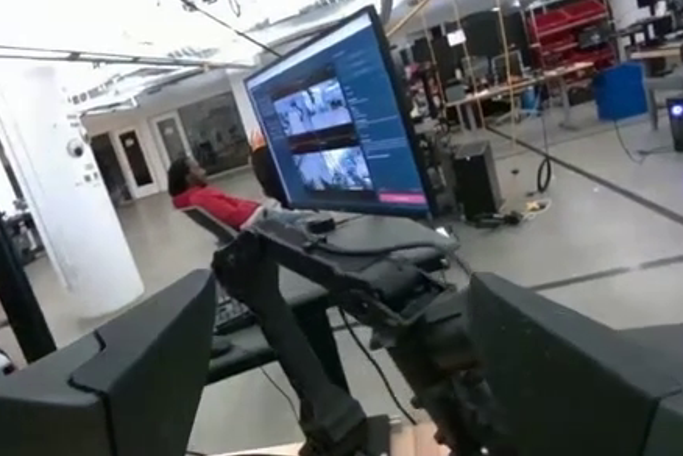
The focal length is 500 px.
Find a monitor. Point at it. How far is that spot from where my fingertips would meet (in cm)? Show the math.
Where the fingertips would meet: at (343, 289), depth ≈ 10.9 cm
Monitor: at (332, 125), depth ≈ 118.2 cm
Ahead = object depth - fingertip depth = 118.2 - 10.9 = 107.3 cm
Right of the fingertips ≈ 7.9 cm
Down from the fingertips ≈ -20.0 cm
Distance = √(ahead² + right² + down²) = √(107.3² + 7.9² + (-20.0)²) = 109.4 cm
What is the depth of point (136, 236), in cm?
563.1
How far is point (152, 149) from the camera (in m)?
5.529
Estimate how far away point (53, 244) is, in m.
4.354
